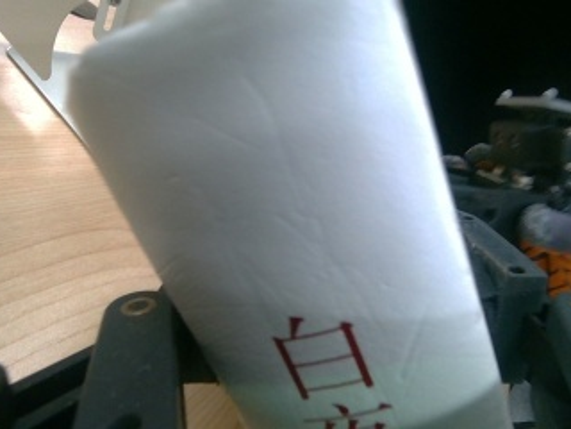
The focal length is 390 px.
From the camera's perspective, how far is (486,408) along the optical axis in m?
0.066

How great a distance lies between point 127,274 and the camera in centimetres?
20.0

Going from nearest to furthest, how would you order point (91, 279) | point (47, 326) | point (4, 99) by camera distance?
1. point (47, 326)
2. point (91, 279)
3. point (4, 99)

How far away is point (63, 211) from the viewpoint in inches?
8.06

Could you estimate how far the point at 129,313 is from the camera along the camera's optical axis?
69mm

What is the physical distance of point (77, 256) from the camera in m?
0.192

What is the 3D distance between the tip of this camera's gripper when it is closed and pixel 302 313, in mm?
55

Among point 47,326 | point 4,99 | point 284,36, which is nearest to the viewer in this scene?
point 284,36

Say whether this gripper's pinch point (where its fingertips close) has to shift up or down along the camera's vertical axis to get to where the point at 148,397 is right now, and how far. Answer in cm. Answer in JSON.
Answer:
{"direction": "down", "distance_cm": 1.8}

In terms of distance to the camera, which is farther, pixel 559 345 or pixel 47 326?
pixel 47 326

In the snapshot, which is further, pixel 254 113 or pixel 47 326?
pixel 47 326

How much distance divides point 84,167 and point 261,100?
220 mm

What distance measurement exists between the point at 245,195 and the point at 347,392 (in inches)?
1.43

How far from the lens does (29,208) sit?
7.70 inches

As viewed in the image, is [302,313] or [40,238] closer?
[302,313]

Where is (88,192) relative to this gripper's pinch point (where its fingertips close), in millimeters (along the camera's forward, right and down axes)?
(110, -126, -19)

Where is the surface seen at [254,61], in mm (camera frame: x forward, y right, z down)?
(49, -4, -19)

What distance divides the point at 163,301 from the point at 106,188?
7.23 inches

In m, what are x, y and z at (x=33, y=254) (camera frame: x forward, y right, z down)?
(0.180, -0.116, 0.018)

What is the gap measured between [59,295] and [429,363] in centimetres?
16.8

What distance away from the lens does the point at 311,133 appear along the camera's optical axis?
5.0 centimetres

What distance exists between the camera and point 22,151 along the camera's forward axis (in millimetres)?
217

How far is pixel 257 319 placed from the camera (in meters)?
0.061

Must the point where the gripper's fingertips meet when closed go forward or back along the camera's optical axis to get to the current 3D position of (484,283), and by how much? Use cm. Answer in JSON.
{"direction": "back", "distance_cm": 3.6}

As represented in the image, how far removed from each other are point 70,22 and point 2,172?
208mm

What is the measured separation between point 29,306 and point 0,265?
0.92 inches

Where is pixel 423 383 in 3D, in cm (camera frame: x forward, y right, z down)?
(6.2, 2.2, 2.7)
